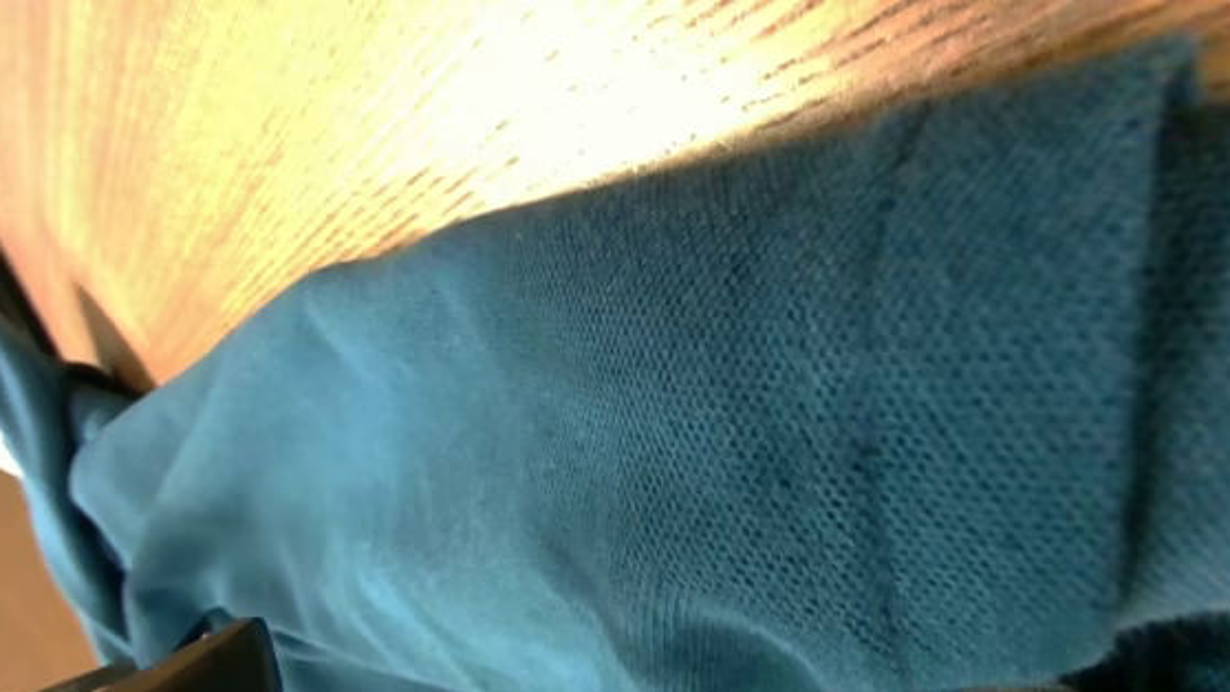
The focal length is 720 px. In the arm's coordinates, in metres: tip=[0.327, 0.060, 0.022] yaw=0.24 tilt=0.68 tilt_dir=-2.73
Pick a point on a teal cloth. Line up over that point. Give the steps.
Teal cloth: pixel (799, 437)
Going straight down, the gripper lands at: (691, 600)
Error right in the image ≈ 0.011 m
Error up in the image ≈ 0.031 m
Image right, in the arm's axes = (cos(yaw), sin(yaw)) = (cos(0.24), sin(0.24)) = (0.971, 0.238)
Image up, in the arm's axes = (-sin(yaw), cos(yaw)) = (-0.238, 0.971)
Move = error right × image right + error up × image up = 0.011 × (0.971, 0.238) + 0.031 × (-0.238, 0.971) = (0.003, 0.033) m
Target = tip + move = (0.327, 0.060) + (0.003, 0.033) = (0.330, 0.093) m
Length of the move = √(0.003² + 0.033²) = 0.033 m
Lined up before moving (within 0.02 m)? 0.033 ≥ 0.02, so no
